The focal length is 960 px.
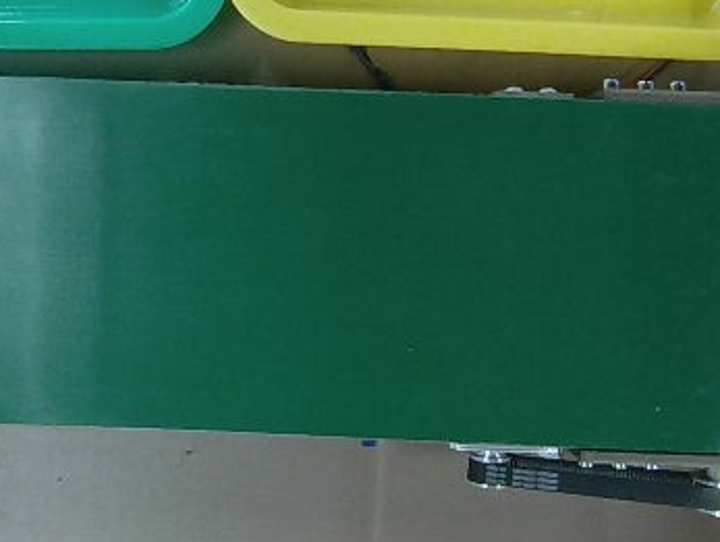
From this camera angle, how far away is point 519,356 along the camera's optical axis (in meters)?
0.415

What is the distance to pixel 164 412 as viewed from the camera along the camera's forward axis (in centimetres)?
41.1

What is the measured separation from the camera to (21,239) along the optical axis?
0.403 metres

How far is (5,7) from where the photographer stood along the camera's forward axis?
18.21 inches

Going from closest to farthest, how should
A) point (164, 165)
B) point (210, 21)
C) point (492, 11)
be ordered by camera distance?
point (164, 165) → point (210, 21) → point (492, 11)

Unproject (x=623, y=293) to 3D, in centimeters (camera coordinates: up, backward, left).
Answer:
(-1.0, -41.5, -11.2)

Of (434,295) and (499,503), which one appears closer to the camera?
(434,295)

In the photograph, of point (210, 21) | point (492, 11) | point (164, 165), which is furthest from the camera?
point (492, 11)

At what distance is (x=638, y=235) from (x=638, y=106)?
54mm

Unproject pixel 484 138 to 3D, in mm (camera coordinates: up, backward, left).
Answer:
(56, -409, -52)

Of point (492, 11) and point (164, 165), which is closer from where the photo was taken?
point (164, 165)

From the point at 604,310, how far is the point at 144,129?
0.690ft

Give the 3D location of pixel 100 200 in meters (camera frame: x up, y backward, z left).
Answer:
(0.030, -0.403, 0.110)

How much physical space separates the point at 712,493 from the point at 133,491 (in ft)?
0.912

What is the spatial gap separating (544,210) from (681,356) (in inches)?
3.40

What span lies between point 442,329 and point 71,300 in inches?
6.29

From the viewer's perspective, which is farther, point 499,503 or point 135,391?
point 499,503

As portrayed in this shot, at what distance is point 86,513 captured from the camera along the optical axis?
485 mm

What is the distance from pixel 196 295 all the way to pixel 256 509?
0.139 metres

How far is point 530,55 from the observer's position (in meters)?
0.476

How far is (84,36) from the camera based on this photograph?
1.440 feet

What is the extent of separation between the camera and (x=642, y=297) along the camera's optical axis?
0.415 meters

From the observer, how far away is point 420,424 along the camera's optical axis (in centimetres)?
41.6
